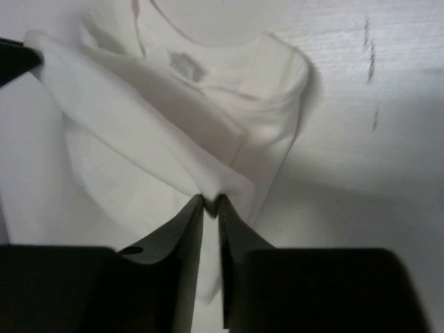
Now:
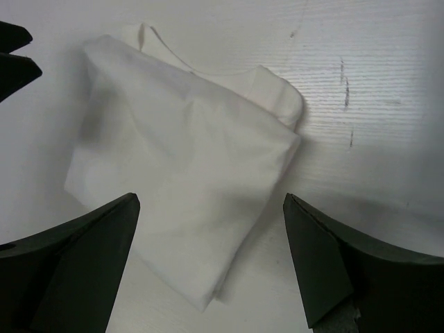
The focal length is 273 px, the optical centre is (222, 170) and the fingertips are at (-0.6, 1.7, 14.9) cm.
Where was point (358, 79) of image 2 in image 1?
[387, 43]
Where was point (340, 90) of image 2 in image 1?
[363, 58]
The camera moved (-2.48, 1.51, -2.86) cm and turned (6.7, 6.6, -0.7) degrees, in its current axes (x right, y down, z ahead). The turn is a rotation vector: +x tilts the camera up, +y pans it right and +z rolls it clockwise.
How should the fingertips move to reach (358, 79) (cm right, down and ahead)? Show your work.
Match in image 1: (387, 43)
Lens distortion: small
Corrected for the turn = (387, 43) rotated by (-6.7, -6.6, 0.7) degrees = (342, 88)
Parallax in x = 342 − 358 = -16 px
Pixels from centre = 342 − 222 = 120 px
Depth = (focal length × move right − pixels from centre × move ahead) ÷ parallax = (273 × (-2.48) − 120 × (-2.86)) ÷ (-16) = (-677.04 − (-343.2)) ÷ (-16) = -333.84 ÷ (-16) = 20.9 cm
Right of the camera ≈ 10.6 cm
Down from the camera ≈ -7.1 cm
From the fingertips = (right, down, depth) − fingertips = (10.6, -7.1, 20.9) − (-0.6, 1.7, 14.9) = (11.2, -8.8, 6.0) cm
Between the fingers? no
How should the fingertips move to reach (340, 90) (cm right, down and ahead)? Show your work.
Match in image 1: (363, 58)
Lens distortion: small
Corrected for the turn = (363, 58) rotated by (-6.7, -6.6, 0.7) degrees = (322, 100)
Parallax in x = 322 − 340 = -18 px
Pixels from centre = 322 − 222 = 100 px
Depth = (focal length × move right − pixels from centre × move ahead) ÷ parallax = (273 × (-2.48) − 100 × (-2.86)) ÷ (-18) = (-677.04 − (-286)) ÷ (-18) = -391.04 ÷ (-18) = 21.7 cm
Right of the camera = (x − centre x) × depth ÷ focal length = (340 − 222) × 21.7 ÷ 273 = 9.4 cm
Down from the camera = (y − centre y) × depth ÷ focal length = (90 − 170) × 21.7 ÷ 273 = -6.4 cm
From the fingertips = (right, down, depth) − fingertips = (9.4, -6.4, 21.7) − (-0.6, 1.7, 14.9) = (10.0, -8.1, 6.8) cm
Between the fingers? no
